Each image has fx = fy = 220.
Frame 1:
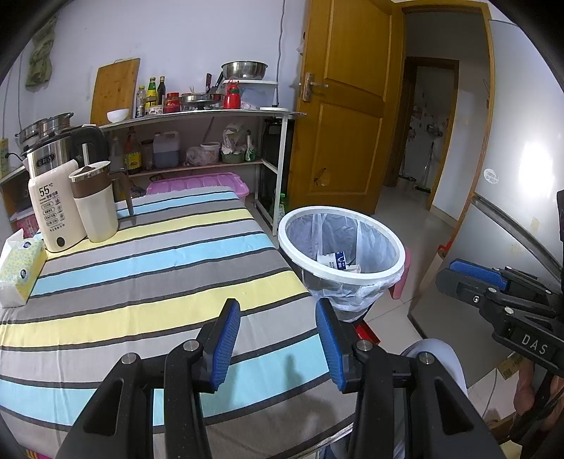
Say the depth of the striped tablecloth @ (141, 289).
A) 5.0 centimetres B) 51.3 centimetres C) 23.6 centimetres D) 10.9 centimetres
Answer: C)
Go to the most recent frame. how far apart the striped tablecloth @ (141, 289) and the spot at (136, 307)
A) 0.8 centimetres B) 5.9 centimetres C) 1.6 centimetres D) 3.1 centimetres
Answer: D)
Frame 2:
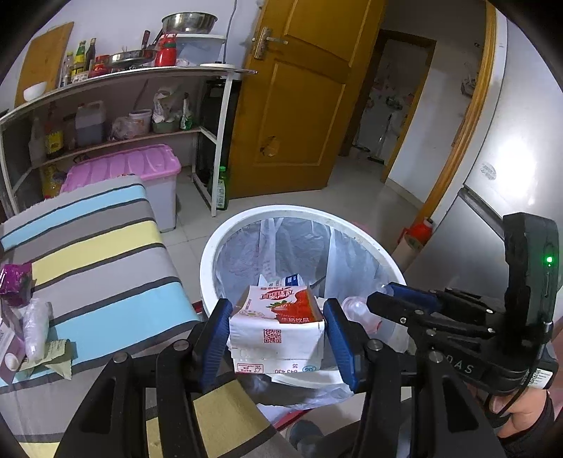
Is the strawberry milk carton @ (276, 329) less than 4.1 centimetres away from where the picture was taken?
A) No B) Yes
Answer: A)
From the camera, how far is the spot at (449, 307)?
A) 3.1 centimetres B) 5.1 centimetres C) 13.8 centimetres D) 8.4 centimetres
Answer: C)
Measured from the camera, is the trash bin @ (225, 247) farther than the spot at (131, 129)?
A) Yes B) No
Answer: B)
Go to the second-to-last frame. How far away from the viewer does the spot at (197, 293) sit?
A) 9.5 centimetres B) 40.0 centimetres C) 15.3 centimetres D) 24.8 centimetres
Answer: D)
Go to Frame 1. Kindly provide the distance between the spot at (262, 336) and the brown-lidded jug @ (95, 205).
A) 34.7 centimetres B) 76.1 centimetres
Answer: A)
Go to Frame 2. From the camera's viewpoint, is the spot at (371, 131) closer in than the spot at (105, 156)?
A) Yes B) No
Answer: B)
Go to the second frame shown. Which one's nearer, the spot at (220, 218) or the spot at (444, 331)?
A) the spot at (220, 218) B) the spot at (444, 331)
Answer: B)
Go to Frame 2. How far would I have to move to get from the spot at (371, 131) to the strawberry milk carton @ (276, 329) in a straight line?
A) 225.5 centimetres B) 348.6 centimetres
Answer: B)
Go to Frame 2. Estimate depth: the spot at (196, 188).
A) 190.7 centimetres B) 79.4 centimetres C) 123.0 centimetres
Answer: C)
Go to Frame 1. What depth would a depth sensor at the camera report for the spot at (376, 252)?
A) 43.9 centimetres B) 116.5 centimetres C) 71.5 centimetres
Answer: A)
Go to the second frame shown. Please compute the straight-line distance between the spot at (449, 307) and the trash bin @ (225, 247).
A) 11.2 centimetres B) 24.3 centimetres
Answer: B)
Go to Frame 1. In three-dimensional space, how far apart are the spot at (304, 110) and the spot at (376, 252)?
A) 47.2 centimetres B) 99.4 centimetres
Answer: B)
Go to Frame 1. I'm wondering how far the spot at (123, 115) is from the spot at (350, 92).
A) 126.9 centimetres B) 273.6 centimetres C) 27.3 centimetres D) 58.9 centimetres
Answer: A)
